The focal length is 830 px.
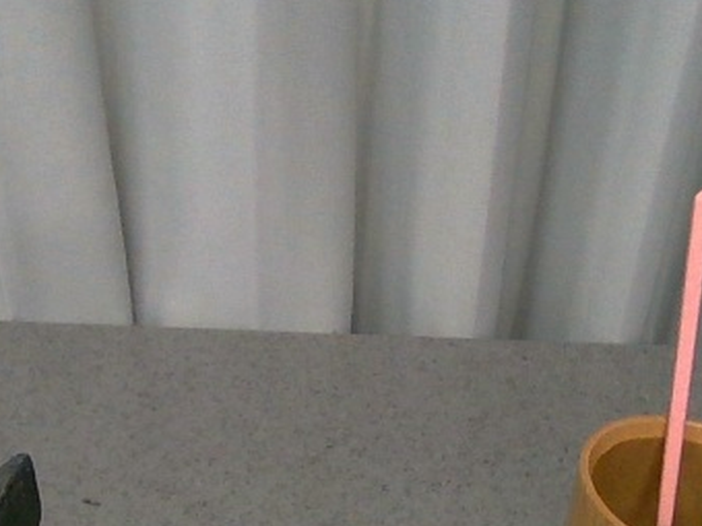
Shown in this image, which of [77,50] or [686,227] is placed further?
[686,227]

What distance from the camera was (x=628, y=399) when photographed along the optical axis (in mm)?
580

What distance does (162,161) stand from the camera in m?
0.58

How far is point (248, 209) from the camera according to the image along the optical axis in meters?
0.58

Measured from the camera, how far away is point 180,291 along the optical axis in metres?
0.63

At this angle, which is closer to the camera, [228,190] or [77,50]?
[77,50]

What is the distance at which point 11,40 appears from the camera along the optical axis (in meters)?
0.52

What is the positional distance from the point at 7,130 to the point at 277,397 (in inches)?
10.23

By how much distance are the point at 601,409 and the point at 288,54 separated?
31.7 cm

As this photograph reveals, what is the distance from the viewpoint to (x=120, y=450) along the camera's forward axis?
1.664 feet

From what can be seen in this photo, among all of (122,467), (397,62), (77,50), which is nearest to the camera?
(122,467)

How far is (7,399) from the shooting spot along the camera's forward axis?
0.55m

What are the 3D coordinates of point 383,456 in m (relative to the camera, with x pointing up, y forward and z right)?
(-0.122, 0.514, 0.020)

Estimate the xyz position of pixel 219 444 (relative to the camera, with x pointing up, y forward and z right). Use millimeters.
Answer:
(-116, 518, -84)

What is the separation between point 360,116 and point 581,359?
0.24 meters

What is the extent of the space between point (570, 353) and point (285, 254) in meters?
0.23

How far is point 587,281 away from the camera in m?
0.64

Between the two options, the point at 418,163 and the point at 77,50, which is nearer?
the point at 77,50

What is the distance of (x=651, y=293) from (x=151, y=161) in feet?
1.26

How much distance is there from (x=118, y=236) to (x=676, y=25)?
406 mm

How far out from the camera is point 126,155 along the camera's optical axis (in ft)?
1.94

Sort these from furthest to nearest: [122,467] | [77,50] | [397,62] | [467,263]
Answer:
1. [467,263]
2. [397,62]
3. [77,50]
4. [122,467]

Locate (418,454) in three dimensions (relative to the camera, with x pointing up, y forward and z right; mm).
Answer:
(-121, 518, 42)
